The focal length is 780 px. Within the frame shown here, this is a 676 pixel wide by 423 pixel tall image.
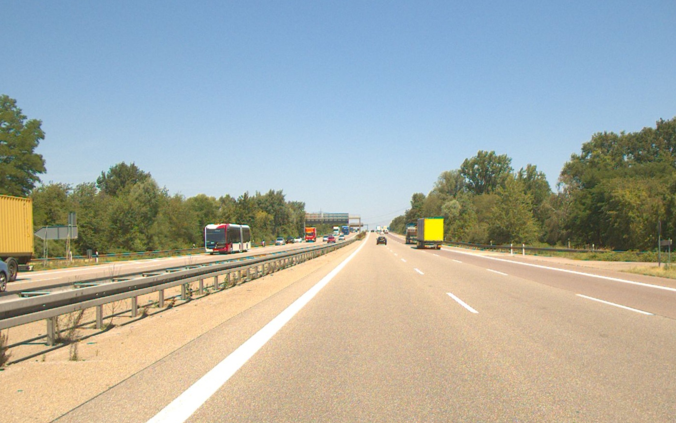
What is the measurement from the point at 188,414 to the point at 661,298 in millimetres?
16867

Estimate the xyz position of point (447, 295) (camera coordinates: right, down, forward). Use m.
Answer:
(3.03, 2.19, 21.40)

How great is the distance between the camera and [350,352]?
1045 cm

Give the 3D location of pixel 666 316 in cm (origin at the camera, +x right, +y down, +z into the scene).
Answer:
(675, 205, 1567)

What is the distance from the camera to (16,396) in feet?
25.7

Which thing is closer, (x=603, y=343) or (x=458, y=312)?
(x=603, y=343)

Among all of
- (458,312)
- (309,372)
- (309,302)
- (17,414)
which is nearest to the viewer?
(17,414)

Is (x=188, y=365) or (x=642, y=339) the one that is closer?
(x=188, y=365)

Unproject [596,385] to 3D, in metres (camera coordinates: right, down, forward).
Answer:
(2.74, 1.76, 8.09)

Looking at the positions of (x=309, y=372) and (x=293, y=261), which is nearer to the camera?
(x=309, y=372)

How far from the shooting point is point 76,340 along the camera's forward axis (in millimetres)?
12088

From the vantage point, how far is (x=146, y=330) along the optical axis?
13.2m

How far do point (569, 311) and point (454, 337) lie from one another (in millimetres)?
5559

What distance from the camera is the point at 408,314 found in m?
15.8

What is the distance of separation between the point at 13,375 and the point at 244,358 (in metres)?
2.67

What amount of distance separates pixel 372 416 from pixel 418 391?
3.83ft

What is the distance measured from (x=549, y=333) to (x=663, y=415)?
6115 mm

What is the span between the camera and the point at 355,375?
882 cm

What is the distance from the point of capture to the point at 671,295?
21419mm

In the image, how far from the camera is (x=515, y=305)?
60.1ft

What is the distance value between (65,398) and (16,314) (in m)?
2.56

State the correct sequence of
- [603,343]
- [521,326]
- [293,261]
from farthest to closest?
[293,261], [521,326], [603,343]

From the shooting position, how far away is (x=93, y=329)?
13.5m
